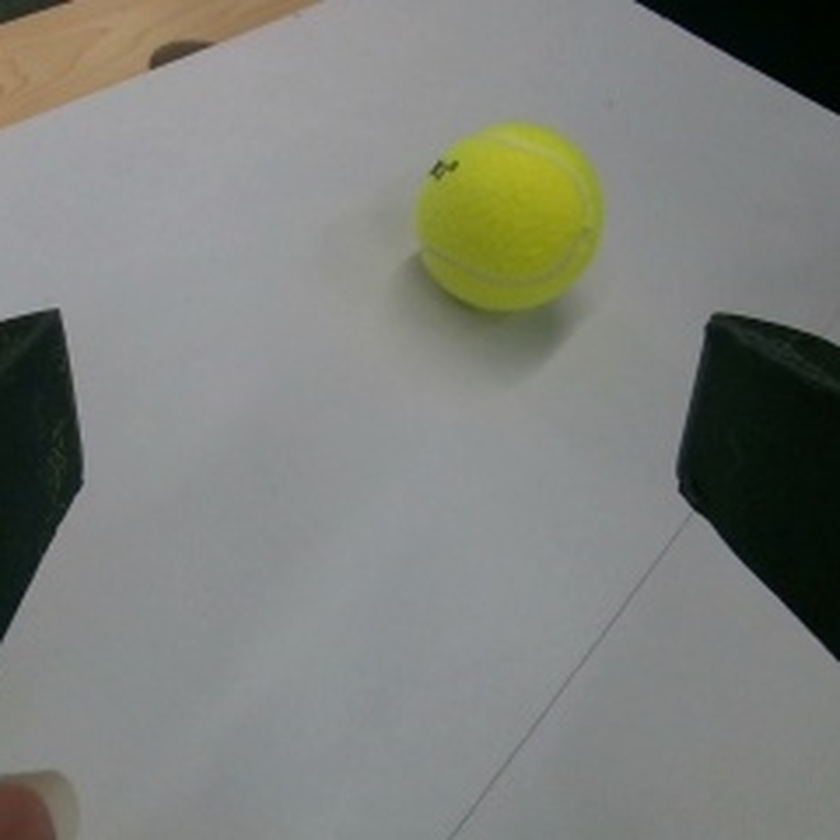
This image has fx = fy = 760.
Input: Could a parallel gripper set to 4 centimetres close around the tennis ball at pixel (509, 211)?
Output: Nope
